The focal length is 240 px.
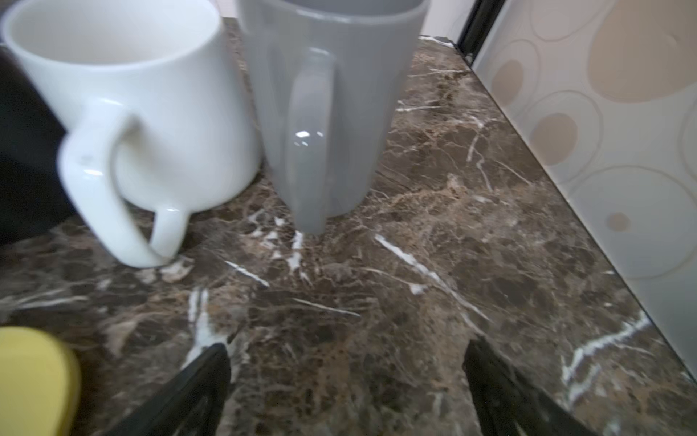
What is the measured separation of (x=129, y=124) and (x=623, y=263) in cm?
39.0

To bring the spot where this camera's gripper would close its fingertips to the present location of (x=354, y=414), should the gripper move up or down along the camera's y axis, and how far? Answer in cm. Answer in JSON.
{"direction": "down", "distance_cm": 4.0}

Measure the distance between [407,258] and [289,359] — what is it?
91 millimetres

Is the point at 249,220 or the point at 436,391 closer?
the point at 436,391

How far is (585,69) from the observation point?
263 mm

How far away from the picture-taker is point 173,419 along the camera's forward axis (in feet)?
0.216

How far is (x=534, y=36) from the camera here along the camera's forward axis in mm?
316

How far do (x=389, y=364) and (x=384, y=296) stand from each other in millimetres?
34

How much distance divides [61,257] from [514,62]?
1.643 feet

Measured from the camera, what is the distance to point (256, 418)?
112 mm

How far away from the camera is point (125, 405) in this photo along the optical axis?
0.108 meters

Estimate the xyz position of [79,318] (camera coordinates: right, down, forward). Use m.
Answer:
(-0.136, 0.049, 0.123)

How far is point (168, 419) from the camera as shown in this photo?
0.211 feet

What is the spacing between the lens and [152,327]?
0.410 feet

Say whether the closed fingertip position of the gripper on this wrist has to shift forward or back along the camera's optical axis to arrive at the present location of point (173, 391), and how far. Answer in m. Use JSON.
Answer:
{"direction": "back", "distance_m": 0.027}

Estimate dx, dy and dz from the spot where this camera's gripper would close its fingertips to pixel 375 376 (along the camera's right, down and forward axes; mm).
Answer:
(15, 28, 33)

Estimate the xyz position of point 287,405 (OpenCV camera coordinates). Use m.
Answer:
(-0.029, 0.085, 0.116)

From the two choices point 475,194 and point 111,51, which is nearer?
point 111,51

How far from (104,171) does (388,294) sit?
0.469ft

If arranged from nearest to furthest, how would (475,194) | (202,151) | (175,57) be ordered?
(175,57)
(202,151)
(475,194)

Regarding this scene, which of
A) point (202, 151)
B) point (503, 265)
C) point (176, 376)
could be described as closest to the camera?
point (176, 376)

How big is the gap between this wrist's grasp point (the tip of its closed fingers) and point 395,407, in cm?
5.4

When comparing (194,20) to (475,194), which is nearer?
(194,20)

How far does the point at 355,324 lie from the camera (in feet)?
0.456

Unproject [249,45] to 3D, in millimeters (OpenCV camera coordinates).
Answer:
(-40, -65, 100)

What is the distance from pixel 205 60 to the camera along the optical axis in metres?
0.107

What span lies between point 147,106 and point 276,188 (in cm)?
8.4
